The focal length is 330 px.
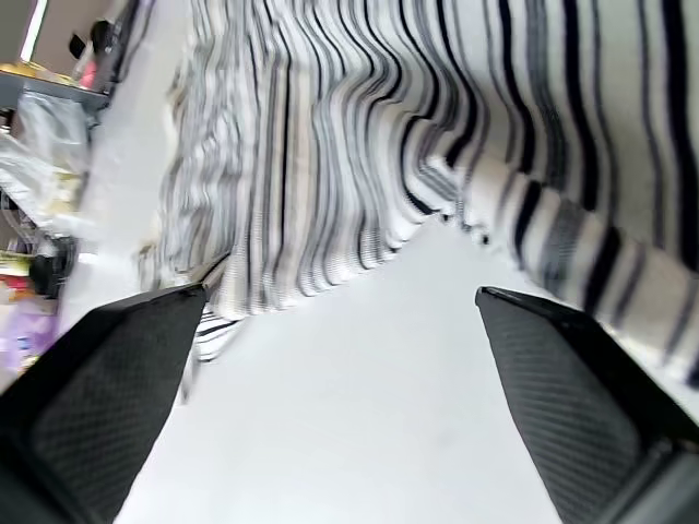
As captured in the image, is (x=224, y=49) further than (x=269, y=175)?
Yes

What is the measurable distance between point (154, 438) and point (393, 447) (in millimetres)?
86

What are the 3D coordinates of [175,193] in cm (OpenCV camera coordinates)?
(-15.4, -7.5, 29.0)

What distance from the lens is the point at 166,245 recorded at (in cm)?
27.9

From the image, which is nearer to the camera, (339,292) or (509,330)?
(509,330)

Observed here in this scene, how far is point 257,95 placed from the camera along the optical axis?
0.217 meters

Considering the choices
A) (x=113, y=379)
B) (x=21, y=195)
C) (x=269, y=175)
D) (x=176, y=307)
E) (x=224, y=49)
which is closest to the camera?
(x=113, y=379)

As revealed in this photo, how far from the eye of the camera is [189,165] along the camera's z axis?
27.9 cm

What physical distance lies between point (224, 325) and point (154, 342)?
143 millimetres

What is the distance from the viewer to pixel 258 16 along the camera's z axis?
0.747 feet

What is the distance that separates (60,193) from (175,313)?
78.3 cm

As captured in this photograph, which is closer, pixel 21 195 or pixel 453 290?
pixel 453 290

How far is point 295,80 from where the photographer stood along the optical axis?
0.621ft

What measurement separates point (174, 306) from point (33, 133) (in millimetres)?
828

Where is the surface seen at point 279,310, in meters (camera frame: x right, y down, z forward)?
(-0.040, 0.017, 0.180)

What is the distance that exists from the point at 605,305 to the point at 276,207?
6.05 inches

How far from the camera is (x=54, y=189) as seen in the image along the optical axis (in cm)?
63.5

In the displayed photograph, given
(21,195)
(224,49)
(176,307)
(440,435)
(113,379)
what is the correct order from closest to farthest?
(113,379) → (176,307) → (440,435) → (224,49) → (21,195)

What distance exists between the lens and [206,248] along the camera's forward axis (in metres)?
0.226

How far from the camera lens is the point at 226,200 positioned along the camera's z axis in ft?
0.723

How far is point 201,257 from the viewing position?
0.755 feet

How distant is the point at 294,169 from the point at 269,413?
132 mm

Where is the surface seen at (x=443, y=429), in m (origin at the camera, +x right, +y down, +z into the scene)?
(0.032, 0.052, 0.115)
